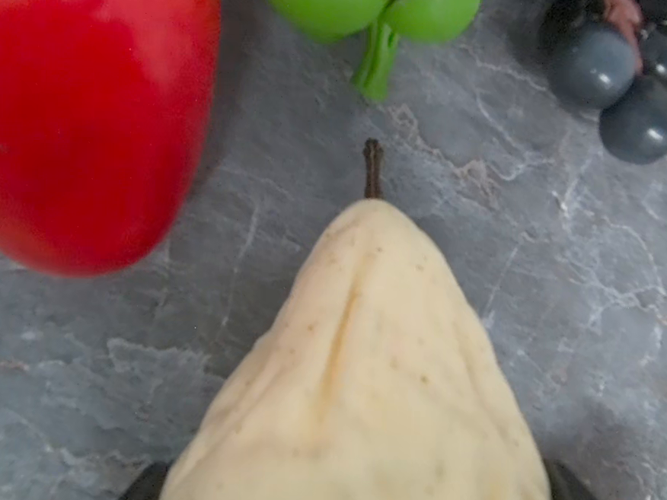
camera depth of pixel column 224, row 485 ... 71 mm
camera depth of pixel column 233, row 275 ... 114 mm
camera depth of pixel column 281, row 275 ... 117 mm
camera depth of pixel column 20, row 148 ... 72 mm
camera depth of pixel column 110, row 466 ... 110 mm
camera depth of pixel column 305, row 209 ... 118 mm
pixel column 212, row 183 distance from lens ... 113 mm
3D distance between pixel column 233, row 275 and pixel column 110, row 466 ... 42 mm
